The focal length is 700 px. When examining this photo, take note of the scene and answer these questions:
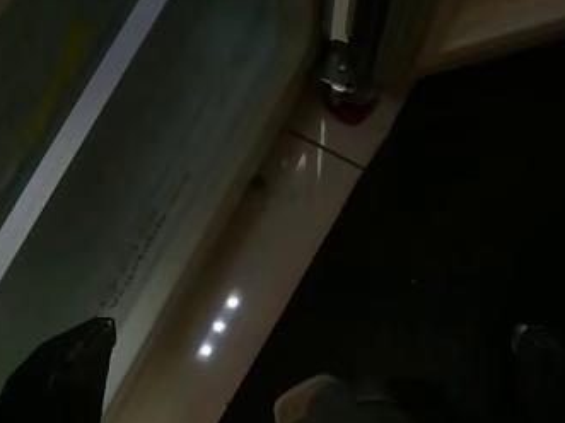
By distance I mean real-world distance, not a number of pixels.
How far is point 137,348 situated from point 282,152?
0.728 feet

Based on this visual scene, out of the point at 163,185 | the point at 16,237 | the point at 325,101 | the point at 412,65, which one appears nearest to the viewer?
the point at 16,237

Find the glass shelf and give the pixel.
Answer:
(46,224)

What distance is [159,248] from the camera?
0.52 meters

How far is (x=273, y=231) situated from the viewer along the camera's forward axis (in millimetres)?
623

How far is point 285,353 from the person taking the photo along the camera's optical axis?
599 mm

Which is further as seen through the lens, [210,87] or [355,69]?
[355,69]

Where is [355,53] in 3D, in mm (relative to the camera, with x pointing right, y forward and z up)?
(60, 580, 130)

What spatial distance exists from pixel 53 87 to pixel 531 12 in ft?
1.28

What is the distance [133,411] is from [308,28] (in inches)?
13.80

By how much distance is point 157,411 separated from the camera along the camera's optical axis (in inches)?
23.37

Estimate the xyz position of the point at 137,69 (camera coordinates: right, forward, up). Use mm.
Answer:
(-64, 307, 63)

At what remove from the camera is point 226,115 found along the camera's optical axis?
0.54 meters

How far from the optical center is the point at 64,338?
0.10 metres

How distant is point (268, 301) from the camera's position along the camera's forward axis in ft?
2.01

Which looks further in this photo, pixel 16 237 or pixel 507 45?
pixel 507 45

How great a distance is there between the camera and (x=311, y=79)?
0.63 meters
